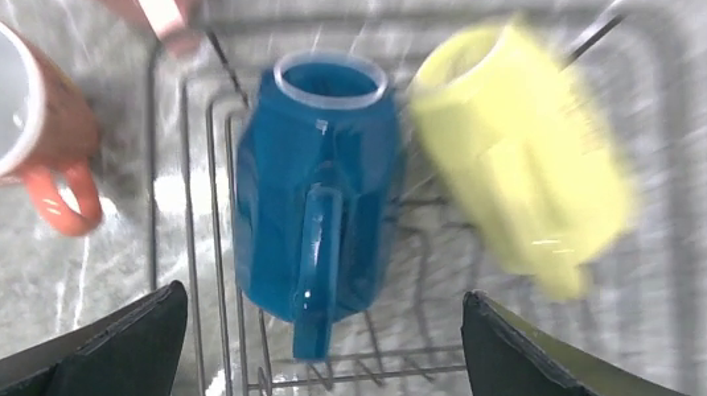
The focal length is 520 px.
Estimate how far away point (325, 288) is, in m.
0.207
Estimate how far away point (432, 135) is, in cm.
23.5
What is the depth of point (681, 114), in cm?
36.6
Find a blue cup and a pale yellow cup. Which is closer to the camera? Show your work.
Blue cup: at (319, 203), depth ~ 20.7 cm
Pale yellow cup: at (526, 164), depth ~ 23.0 cm
Depths: 20.7 < 23.0
Closer: blue cup
